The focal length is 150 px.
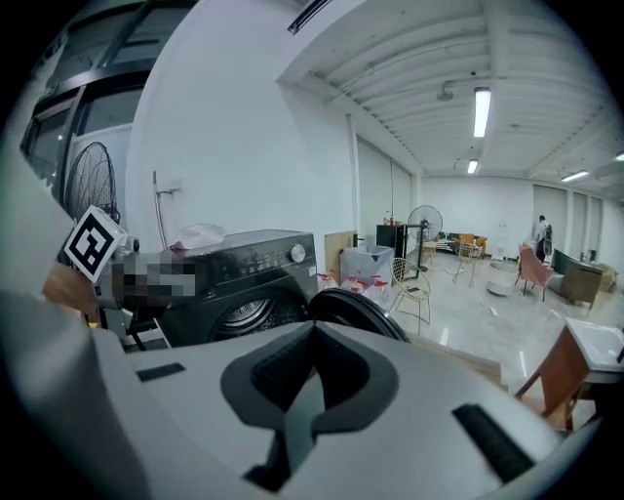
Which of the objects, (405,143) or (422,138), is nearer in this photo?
(422,138)

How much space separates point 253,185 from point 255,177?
0.246ft

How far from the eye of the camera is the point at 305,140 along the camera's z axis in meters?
1.354

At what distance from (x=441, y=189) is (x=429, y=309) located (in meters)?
4.849

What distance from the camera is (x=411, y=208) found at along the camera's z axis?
4428mm

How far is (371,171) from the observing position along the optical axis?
2.532 meters

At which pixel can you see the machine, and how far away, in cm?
[248, 270], 43.3 cm

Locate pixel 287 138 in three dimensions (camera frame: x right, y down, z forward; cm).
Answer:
(-26.8, -109.1, 121.9)

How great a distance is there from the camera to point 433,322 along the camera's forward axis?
1.408m

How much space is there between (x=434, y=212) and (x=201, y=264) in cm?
386.7

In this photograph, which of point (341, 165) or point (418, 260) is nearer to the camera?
point (341, 165)

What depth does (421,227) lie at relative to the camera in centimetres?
239.5

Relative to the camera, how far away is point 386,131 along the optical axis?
2.281 meters

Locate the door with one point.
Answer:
(358,311)

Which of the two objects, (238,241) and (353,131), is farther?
(353,131)

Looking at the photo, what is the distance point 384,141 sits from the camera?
98.14 inches

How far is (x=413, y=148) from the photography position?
9.575 feet

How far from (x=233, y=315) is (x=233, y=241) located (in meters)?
0.262

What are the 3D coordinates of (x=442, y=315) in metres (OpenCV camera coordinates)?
(1.684, 0.867, 1.488)
